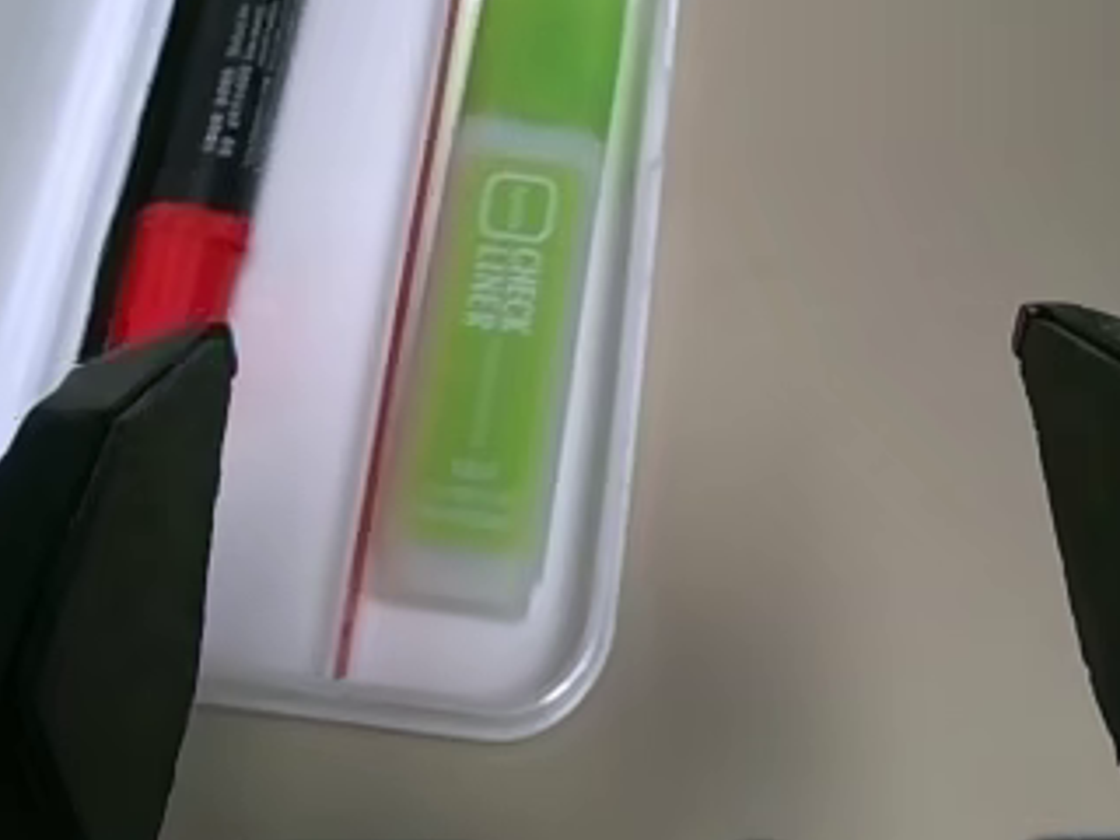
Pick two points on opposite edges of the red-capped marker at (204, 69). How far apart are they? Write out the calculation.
Actual span ≈ 2.0 cm
Edges: (162, 57), (280, 91)
Span in pixels = √((280 - 162)² + (91 - 57)²) = 123 px
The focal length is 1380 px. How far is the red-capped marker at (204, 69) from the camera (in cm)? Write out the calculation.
Distance = focal length × actual span / span in pixels = 1380 × 2.0 / 123 = 22.4 cm
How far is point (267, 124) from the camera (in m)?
0.233
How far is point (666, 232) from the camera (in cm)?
23.5
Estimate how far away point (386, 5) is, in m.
0.251
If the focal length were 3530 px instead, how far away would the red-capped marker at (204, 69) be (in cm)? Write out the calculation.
Distance = focal length × actual span / span in pixels = 3530 × 2.0 / 123 = 57.4 cm
